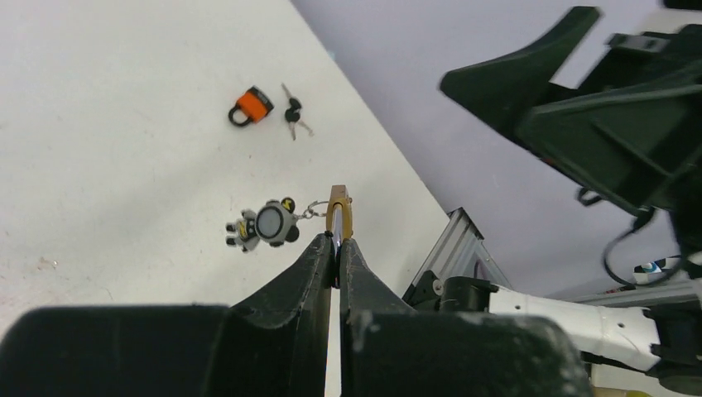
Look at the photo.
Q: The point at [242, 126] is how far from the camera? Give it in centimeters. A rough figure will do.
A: 54
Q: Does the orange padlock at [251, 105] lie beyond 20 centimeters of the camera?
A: Yes.
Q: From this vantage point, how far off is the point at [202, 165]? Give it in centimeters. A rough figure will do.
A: 48
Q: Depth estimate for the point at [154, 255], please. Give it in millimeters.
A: 409
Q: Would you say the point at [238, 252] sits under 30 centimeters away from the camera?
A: No.
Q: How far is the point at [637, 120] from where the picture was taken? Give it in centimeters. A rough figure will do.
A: 17
